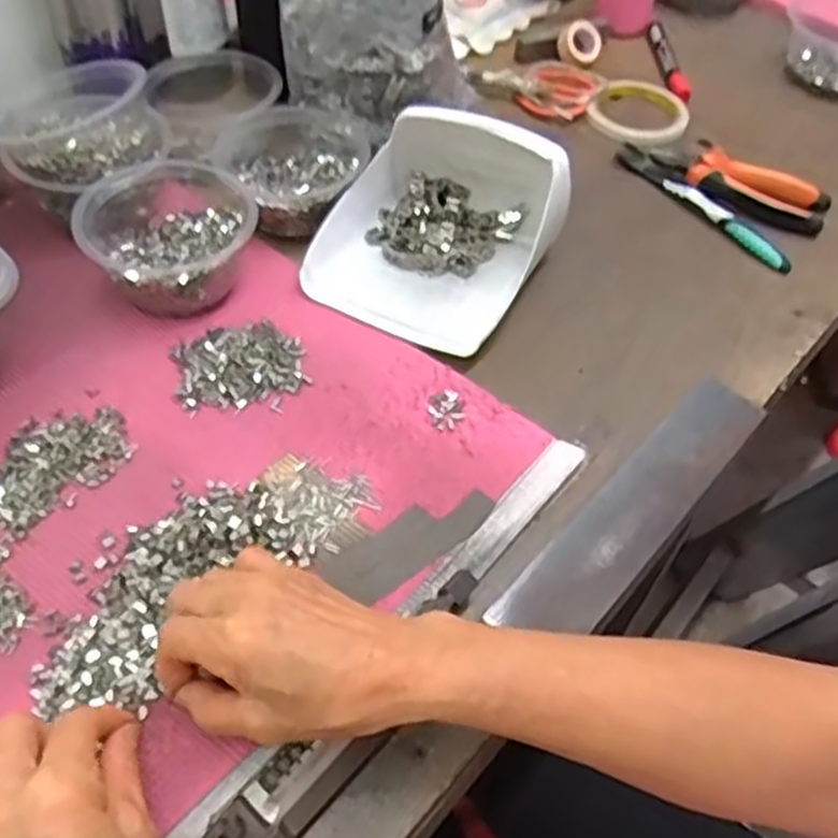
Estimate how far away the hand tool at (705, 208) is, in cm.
68.2
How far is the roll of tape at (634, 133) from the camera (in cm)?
77.1
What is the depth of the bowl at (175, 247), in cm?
56.7
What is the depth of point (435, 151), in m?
0.548
